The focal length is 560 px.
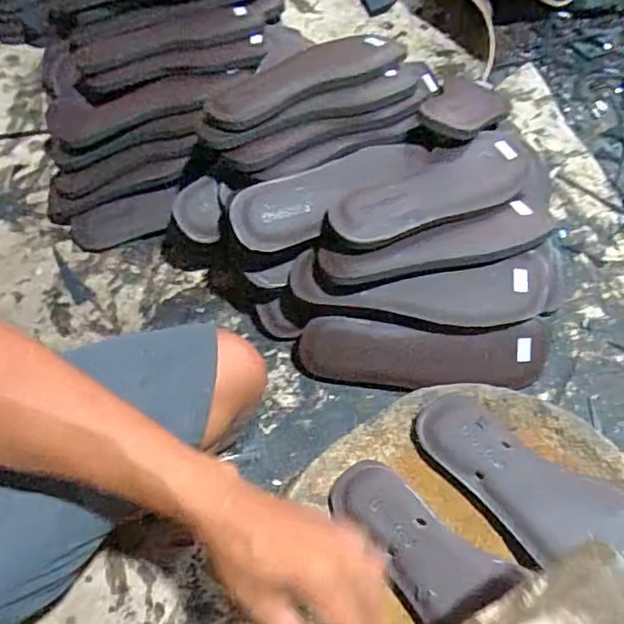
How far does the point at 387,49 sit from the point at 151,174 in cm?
30.9

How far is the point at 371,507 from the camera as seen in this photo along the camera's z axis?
1.554 feet

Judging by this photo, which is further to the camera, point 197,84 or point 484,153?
point 197,84

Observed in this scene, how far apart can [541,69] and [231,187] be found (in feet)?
1.66

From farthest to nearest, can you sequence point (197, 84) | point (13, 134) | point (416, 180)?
point (13, 134) → point (197, 84) → point (416, 180)

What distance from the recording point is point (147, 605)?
20.71 inches

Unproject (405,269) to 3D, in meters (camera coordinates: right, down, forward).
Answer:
(0.094, -0.041, 0.568)

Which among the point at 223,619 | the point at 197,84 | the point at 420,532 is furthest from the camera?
the point at 197,84

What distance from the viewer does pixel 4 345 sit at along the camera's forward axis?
1.120 ft

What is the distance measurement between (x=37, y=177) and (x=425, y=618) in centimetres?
71.7

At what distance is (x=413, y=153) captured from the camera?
0.61 metres

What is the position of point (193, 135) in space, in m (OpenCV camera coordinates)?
(-0.133, -0.195, 0.658)

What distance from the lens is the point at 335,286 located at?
1.909 feet

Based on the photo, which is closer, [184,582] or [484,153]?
[184,582]

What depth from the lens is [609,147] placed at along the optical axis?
0.77 meters

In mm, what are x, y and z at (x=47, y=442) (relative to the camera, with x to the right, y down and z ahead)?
(-163, 82, 349)

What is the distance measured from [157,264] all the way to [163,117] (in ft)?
0.56

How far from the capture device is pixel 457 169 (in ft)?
1.97

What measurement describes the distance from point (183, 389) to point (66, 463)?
14.1 centimetres

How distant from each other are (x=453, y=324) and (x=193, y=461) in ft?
1.01

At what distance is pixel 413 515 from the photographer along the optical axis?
1.520ft

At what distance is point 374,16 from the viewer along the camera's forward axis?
0.93 metres

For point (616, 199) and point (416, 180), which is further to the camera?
point (616, 199)
